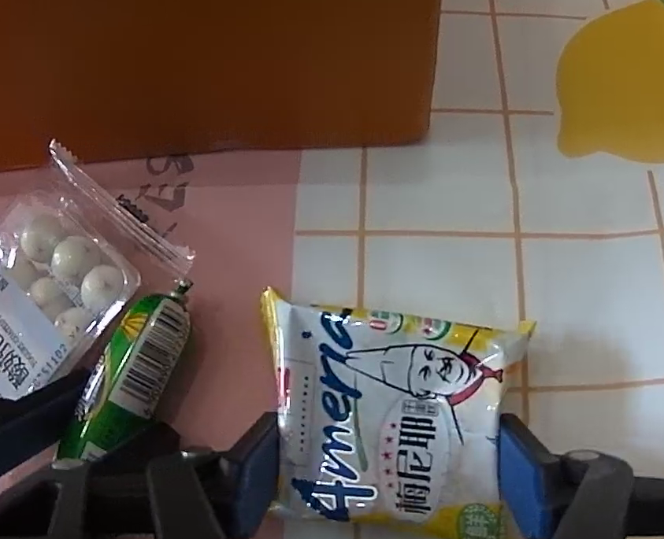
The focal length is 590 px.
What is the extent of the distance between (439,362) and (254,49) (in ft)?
0.300

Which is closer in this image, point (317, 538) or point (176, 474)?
point (176, 474)

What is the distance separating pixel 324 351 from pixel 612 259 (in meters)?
0.098

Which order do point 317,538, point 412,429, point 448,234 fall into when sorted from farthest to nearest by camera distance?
point 448,234
point 317,538
point 412,429

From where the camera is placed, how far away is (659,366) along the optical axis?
0.156m

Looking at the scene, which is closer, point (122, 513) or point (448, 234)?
point (122, 513)

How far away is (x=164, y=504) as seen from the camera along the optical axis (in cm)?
7.8

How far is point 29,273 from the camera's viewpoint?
0.172m

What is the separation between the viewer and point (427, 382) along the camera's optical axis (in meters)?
0.133

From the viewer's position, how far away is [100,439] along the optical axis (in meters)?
0.148

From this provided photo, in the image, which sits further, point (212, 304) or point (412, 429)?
point (212, 304)

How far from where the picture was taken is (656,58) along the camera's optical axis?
7.64 inches

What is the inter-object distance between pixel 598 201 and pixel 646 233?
19 millimetres

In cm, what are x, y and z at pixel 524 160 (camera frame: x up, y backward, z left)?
(3.6, -18.5, -6.3)

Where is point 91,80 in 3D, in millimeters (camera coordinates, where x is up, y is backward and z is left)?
(54, -155, 70)

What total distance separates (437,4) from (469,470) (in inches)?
4.32

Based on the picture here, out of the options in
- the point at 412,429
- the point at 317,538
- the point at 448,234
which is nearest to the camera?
the point at 412,429

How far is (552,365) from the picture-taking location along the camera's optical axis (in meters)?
0.163

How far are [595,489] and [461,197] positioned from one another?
11.9 cm

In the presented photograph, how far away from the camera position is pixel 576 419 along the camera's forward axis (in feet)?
0.512

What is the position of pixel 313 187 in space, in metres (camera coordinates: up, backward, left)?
(0.026, -0.188, 0.006)

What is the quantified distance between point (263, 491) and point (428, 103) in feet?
0.382

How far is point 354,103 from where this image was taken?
168mm
